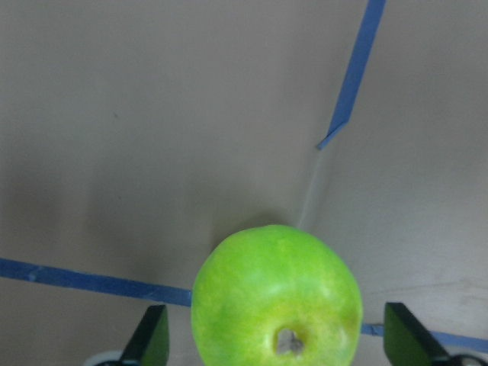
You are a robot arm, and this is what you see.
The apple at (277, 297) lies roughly 23 mm from the fingertips.
